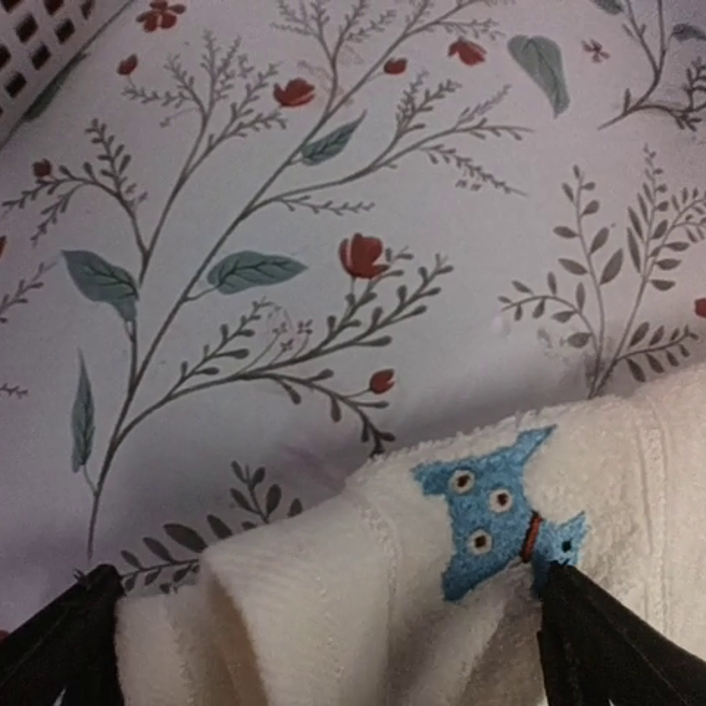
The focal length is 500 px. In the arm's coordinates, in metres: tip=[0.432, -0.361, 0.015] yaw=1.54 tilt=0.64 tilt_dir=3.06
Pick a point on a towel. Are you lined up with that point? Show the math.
Towel: pixel (391, 594)
Spot straight below the gripper: (335, 599)
Error right in the image: about 0.010 m
Error up in the image: about 0.003 m
Image right, in the arm's axes = (cos(yaw), sin(yaw)) = (cos(1.54), sin(1.54)) = (0.031, 1.000)
Image up, in the arm's axes = (-sin(yaw), cos(yaw)) = (-1.000, 0.031)
Move = error right * image right + error up * image up = 0.010 * (0.031, 1.000) + 0.003 * (-1.000, 0.031) = (-0.003, 0.010) m
New position = tip + move = (0.432, -0.361) + (-0.003, 0.010) = (0.429, -0.351) m
Distance to move = sqrt((-0.003)^2 + 0.010^2) = 0.010 m
Lined up (within 0.02 m)? 0.010 < 0.02, so yes
